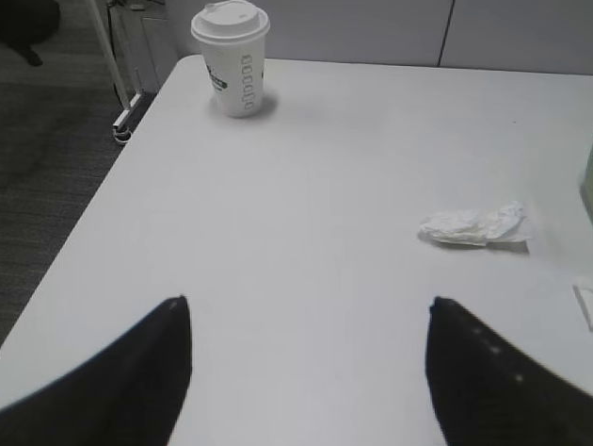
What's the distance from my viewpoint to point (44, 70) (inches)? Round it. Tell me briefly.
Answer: Relative to the camera, point (44, 70) sits at a depth of 84in.
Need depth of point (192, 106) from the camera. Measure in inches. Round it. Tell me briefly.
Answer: The depth of point (192, 106) is 24in.
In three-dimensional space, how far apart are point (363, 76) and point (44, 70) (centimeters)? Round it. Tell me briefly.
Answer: Measured in 3D, the distance from point (363, 76) to point (44, 70) is 198cm.
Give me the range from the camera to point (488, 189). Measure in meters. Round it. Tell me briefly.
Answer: Looking through the camera, point (488, 189) is about 0.50m away.
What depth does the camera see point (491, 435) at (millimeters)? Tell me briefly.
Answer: Measured from the camera, point (491, 435) is 84mm away.
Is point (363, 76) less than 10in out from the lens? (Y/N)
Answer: N
